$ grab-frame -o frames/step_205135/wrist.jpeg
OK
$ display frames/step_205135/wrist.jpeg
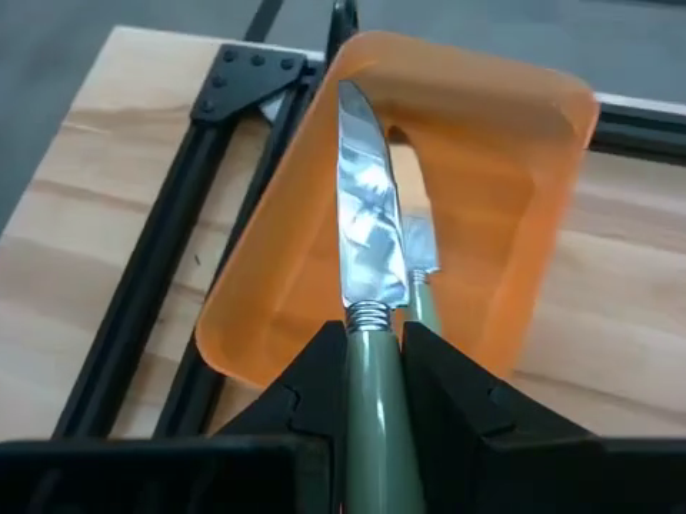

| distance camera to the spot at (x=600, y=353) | 0.23 meters. |
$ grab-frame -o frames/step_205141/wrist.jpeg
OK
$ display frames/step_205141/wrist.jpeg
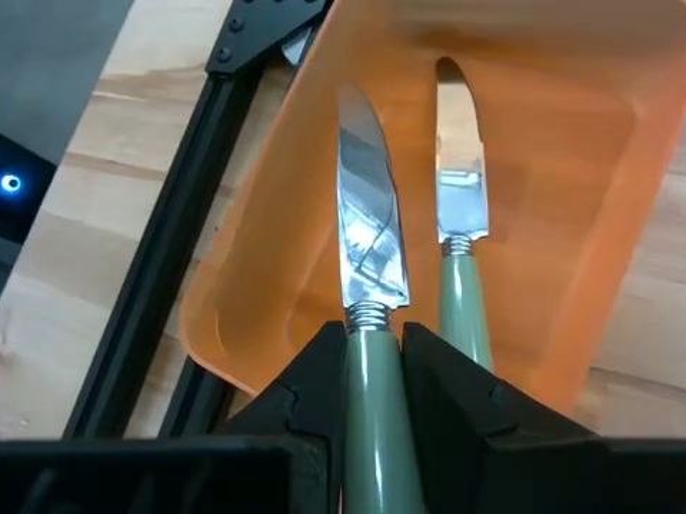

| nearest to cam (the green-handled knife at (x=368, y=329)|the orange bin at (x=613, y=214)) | The green-handled knife. |
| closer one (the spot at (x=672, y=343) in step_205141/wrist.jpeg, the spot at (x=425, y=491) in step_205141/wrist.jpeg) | The spot at (x=425, y=491) in step_205141/wrist.jpeg. |
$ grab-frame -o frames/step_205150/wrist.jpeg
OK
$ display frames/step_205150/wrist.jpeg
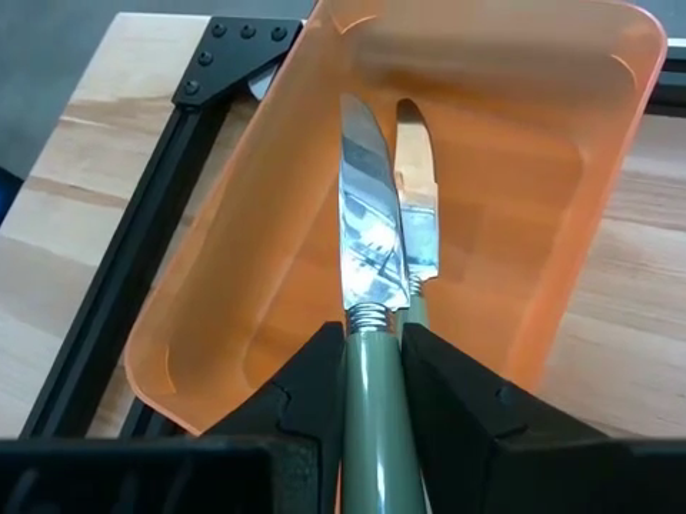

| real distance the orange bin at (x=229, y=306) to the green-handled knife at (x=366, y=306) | 0.12 meters. |
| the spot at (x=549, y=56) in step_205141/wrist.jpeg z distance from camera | 0.21 meters. |
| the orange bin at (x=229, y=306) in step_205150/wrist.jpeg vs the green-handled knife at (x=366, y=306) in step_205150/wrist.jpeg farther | The orange bin. |
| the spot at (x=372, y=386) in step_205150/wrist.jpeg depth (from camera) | 0.09 meters. |
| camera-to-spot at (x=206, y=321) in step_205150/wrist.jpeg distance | 0.19 meters. |
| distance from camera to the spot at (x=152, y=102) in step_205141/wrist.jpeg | 0.29 meters. |
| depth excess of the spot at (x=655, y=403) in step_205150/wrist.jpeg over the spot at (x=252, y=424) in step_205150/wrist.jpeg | 0.11 meters. |
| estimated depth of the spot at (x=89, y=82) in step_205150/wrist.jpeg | 0.32 meters. |
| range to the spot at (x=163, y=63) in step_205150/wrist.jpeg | 0.30 meters. |
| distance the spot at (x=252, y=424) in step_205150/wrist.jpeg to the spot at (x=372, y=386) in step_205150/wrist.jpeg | 0.03 meters. |
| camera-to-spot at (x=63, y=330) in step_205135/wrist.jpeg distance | 0.28 meters. |
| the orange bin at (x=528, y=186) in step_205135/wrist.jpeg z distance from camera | 0.27 meters. |
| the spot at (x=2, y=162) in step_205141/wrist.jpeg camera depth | 1.41 meters. |
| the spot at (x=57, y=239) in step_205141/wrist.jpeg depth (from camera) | 0.29 meters. |
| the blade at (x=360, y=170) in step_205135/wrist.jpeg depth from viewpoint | 0.13 meters. |
